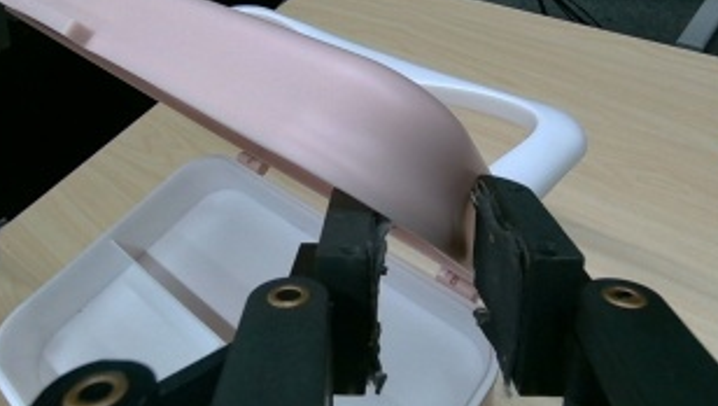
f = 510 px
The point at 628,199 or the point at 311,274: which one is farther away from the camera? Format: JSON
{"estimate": "point at 628,199"}
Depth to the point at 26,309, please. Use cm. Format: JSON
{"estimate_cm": 27.2}
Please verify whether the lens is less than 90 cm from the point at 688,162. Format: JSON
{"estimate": true}
